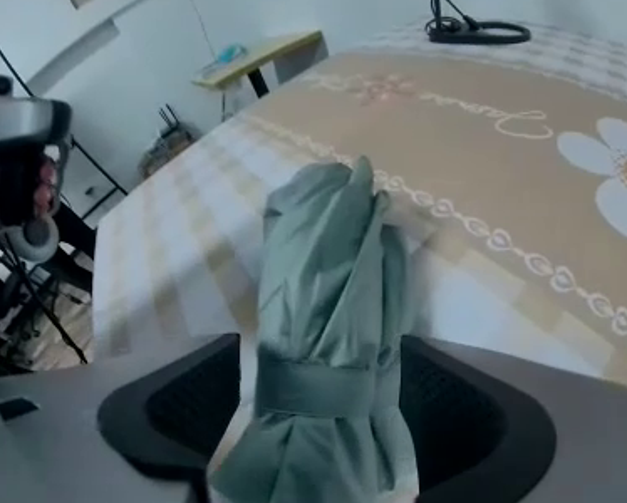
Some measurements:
range to the spot at column 433, row 121 (cm)	25
camera-to-spot at column 495, row 289 distance (cm)	15
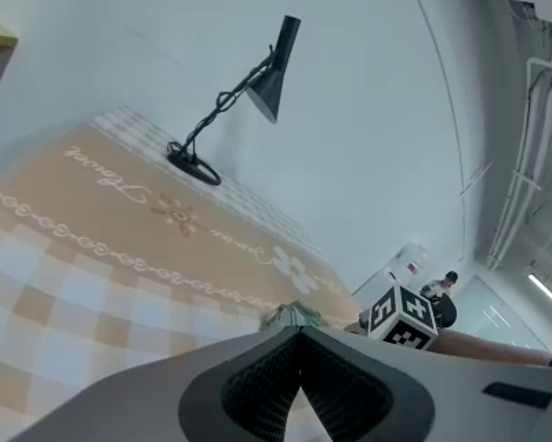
range to the spot at column 238, row 112 (cm)	81
camera-to-spot at column 422, row 234 distance (cm)	192
